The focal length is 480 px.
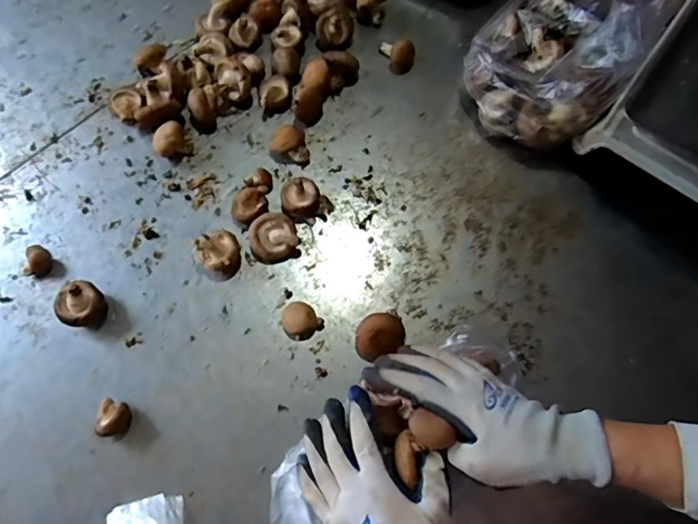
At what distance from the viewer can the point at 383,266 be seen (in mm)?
556

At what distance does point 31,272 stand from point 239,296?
23.6cm

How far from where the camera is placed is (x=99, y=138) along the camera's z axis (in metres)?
0.603

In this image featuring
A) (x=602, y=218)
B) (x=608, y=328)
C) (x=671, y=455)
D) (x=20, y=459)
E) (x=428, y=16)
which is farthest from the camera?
(x=428, y=16)

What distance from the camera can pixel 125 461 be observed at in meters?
0.481

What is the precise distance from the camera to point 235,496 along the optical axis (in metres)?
0.473

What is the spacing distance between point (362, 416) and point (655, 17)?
549mm

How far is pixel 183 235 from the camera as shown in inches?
22.15

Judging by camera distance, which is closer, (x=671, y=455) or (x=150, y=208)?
(x=671, y=455)

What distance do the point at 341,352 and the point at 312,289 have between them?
3.04 inches

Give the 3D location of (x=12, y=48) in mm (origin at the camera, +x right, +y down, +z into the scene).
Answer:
(-452, -287, 650)

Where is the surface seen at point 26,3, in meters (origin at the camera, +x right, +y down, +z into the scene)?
(-0.450, -0.361, 0.676)

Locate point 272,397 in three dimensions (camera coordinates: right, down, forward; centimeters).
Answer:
(-7.9, 14.1, 50.3)

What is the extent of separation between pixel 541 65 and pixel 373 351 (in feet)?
1.287

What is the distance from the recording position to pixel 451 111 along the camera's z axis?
2.121ft

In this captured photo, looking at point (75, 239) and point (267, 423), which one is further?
point (75, 239)

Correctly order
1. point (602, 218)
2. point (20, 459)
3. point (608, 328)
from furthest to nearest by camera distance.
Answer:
point (602, 218), point (608, 328), point (20, 459)

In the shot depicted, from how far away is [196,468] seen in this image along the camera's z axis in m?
0.479

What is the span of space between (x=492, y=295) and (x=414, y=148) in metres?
0.206

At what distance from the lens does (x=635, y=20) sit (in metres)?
0.487

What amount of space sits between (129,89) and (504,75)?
0.453m

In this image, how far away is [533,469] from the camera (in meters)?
0.352

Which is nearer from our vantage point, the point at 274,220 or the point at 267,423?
the point at 267,423
